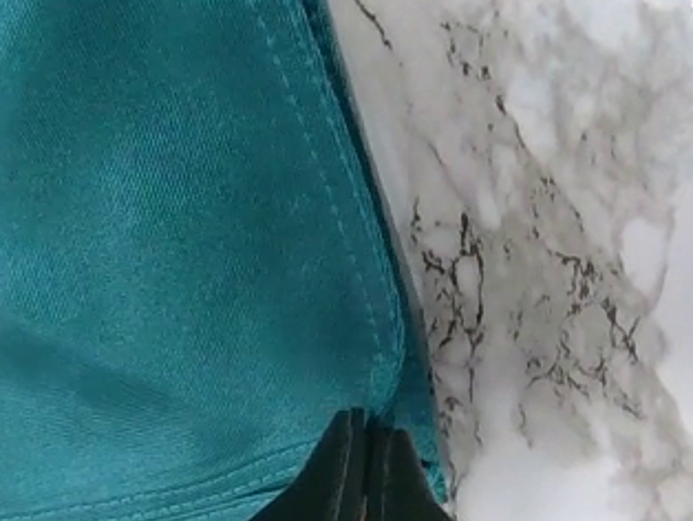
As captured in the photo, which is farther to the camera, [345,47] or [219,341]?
[219,341]

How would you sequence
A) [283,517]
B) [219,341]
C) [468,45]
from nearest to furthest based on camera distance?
[283,517] → [468,45] → [219,341]

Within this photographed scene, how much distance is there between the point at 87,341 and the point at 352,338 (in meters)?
0.047

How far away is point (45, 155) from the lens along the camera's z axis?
0.462 feet

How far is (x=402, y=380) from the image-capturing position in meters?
0.152

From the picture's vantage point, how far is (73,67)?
0.440ft

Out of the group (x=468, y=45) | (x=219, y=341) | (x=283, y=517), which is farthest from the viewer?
(x=219, y=341)

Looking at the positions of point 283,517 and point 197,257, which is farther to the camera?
point 197,257

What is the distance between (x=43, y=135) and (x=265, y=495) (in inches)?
2.99

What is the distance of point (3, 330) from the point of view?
15.8cm

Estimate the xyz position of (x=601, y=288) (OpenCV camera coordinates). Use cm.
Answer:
(4.2, 0.5, 14.1)

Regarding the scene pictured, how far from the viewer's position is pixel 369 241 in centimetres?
14.1

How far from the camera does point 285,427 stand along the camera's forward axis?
15.7 cm

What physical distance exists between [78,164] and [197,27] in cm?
3.0

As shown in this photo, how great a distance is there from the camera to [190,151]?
0.452 feet

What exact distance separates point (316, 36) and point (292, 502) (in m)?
0.066

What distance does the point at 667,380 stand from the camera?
147mm

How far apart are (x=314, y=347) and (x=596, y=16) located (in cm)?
7.0

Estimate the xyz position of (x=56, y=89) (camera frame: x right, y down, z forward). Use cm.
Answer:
(-4.3, -2.5, 13.6)

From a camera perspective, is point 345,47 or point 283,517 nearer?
point 283,517

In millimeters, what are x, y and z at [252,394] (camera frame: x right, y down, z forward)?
(-17, 24, 155)

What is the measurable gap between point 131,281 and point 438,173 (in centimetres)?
5.5

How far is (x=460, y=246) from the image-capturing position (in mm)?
141
